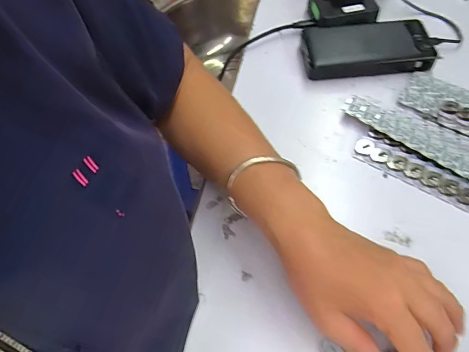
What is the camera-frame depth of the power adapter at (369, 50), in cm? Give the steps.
Edge pixels: (300, 54), (433, 45)
Physical span across the line of sight ≈ 16.6 cm
Span in the image = sqrt((433 - 300)^2 + (54 - 45)^2) = 133 px
Focal length ≈ 370 px
Depth = focal length * physical span / span in the image = 370 * 16.6 / 133 = 46.2 cm
